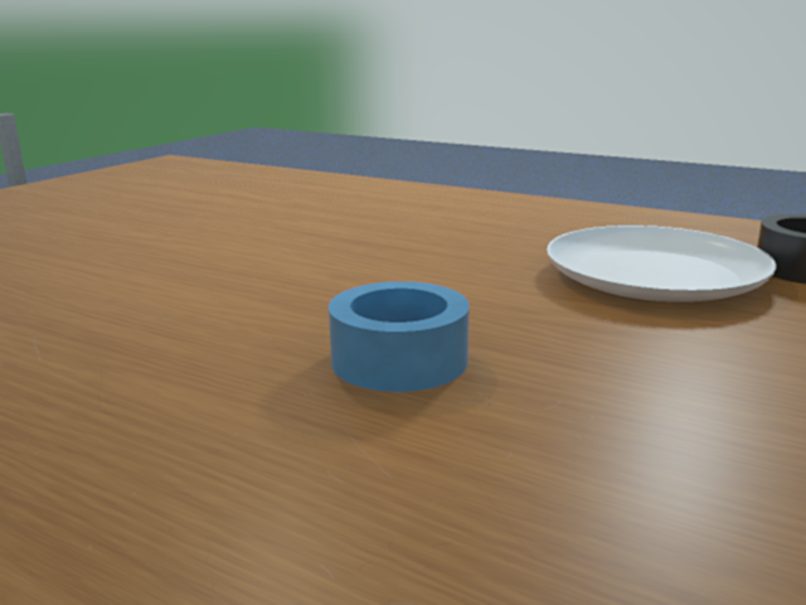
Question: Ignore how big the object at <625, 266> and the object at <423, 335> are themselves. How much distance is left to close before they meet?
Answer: About 16.9 centimetres.

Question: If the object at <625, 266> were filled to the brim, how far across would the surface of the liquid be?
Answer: About 21.9 centimetres.

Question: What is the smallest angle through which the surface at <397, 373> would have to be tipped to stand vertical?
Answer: About 0 deg.

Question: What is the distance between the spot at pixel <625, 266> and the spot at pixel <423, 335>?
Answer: About 36.0 centimetres.

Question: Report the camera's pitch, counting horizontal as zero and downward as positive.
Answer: About 21 deg.

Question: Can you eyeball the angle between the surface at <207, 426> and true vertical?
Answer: About 90 deg.

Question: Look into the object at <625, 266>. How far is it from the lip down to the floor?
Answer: About 2.2 centimetres.

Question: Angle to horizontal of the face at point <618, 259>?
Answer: About 0 deg.

